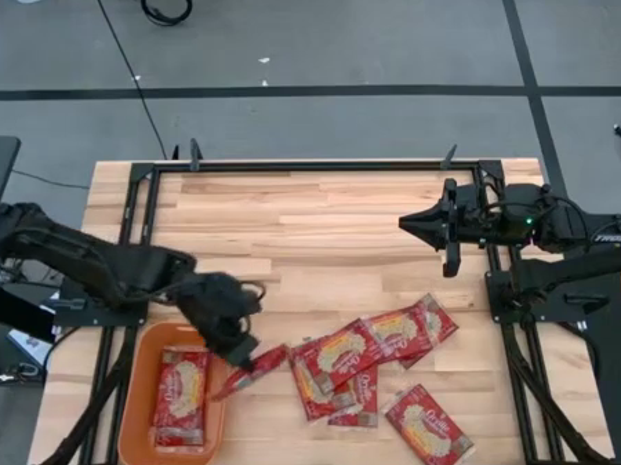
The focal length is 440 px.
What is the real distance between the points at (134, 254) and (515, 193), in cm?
56.7
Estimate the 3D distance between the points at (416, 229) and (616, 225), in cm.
31.5
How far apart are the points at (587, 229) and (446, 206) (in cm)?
21.9
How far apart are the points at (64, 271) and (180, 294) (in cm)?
29.7
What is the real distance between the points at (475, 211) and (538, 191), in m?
0.094
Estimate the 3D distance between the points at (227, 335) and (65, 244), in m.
0.276
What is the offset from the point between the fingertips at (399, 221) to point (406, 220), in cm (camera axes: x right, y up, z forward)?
1.2, 0.2, 0.1
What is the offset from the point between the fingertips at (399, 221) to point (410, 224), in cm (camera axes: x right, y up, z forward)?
1.6, -0.5, -1.6
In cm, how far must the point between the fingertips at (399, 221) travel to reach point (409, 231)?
2.4
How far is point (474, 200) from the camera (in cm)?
67.0
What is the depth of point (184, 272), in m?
0.655
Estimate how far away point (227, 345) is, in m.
0.666
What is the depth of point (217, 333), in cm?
70.0
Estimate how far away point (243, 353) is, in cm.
65.3
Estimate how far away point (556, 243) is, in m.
0.688
